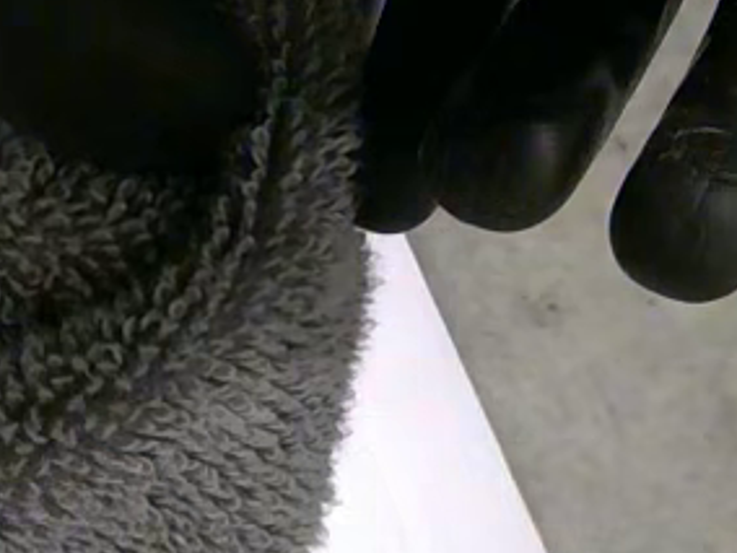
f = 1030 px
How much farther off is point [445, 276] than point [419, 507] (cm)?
11.5 cm.
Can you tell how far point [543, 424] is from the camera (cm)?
71.7 cm.
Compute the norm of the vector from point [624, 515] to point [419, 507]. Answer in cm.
15.7 cm.
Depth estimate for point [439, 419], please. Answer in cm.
68.3 cm.
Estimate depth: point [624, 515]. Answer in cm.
69.3 cm.
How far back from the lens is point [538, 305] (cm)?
71.5 cm.
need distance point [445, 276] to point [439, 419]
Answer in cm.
11.5 cm.
